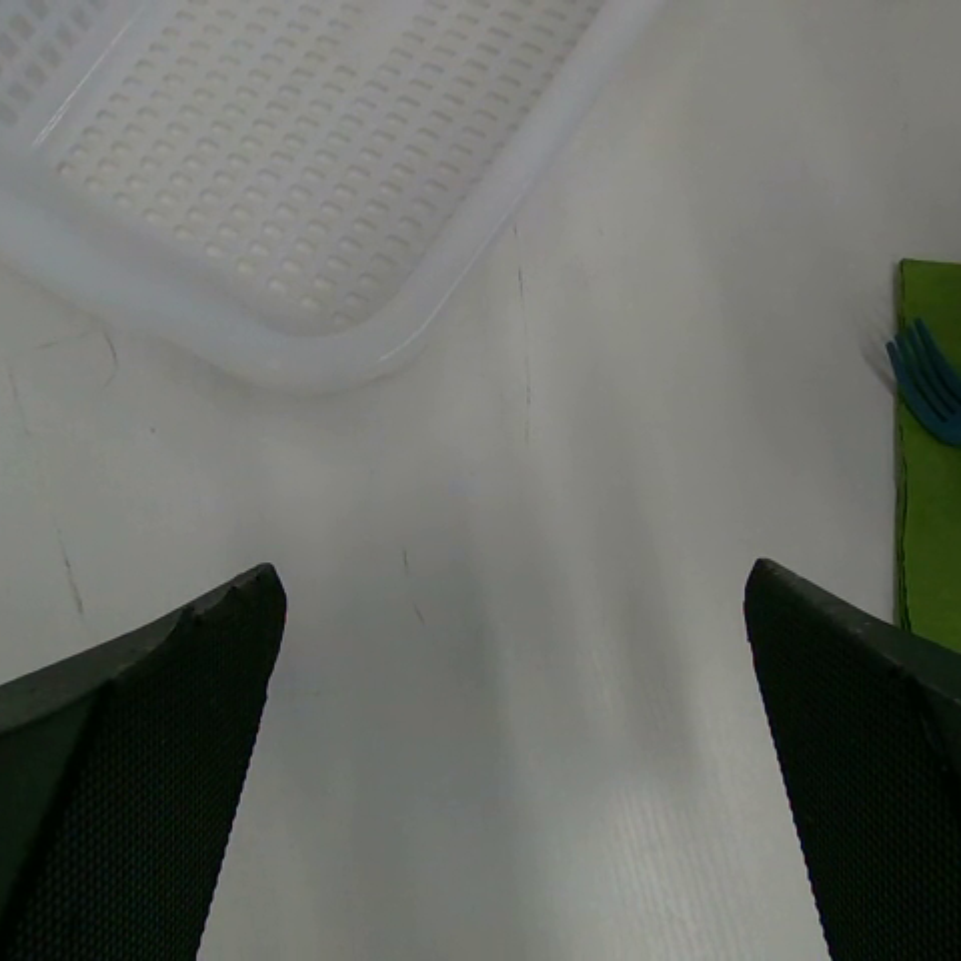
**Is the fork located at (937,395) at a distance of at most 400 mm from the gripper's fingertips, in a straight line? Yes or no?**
Yes

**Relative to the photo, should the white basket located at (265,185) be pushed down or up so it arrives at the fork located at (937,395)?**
Down

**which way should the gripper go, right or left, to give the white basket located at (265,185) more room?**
Right

